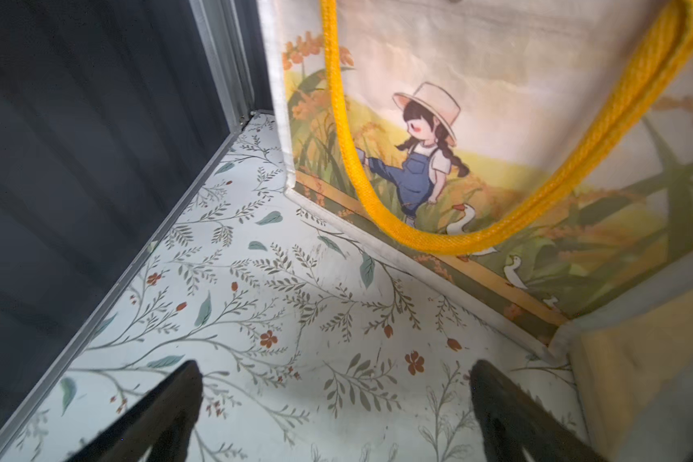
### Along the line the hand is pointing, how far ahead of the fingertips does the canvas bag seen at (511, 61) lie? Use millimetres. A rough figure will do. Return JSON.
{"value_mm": 90}

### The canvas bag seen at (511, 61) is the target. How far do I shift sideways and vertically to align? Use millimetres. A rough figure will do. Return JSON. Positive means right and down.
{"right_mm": 87, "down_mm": -92}

